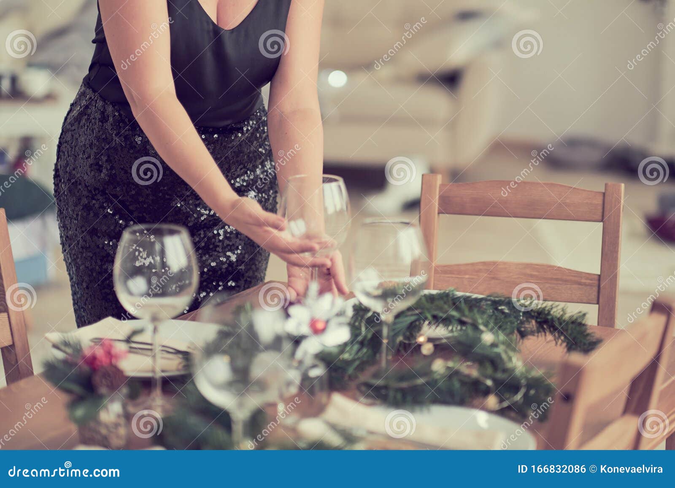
In this image, is the wine glass at (156, 281) over 0.9 metres away from the camera? Answer yes or no. yes
Compare the depth of point (209, 87) and the white plate at (138, 362); which is closer to the camera? the white plate at (138, 362)
Where along the depth axis is point (38, 414), counting from the camera? 1.20 metres
How far is the sequin skirt at (151, 194) from the wine glass at (156, 281)? 0.75 metres
For the sequin skirt at (151, 194) and the folded napkin at (417, 435), whose distance to the camera is larger? the sequin skirt
Ranking point (406, 344) and point (608, 362) by distance from the camera, which comes out farther? point (406, 344)
